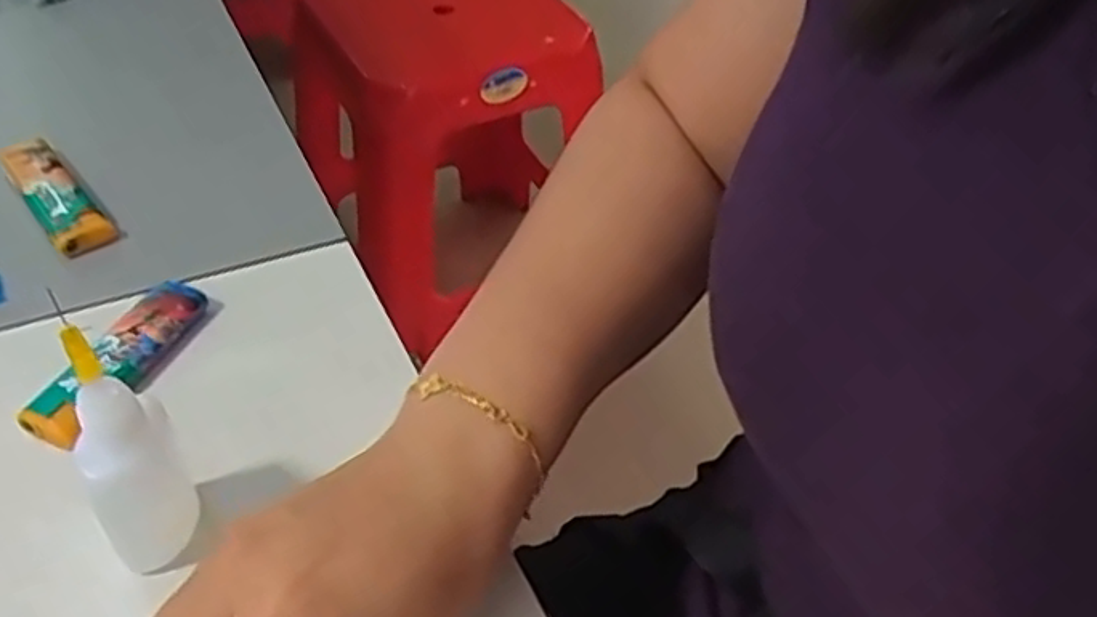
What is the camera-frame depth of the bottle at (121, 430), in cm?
26.3
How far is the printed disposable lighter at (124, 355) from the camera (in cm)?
34.3
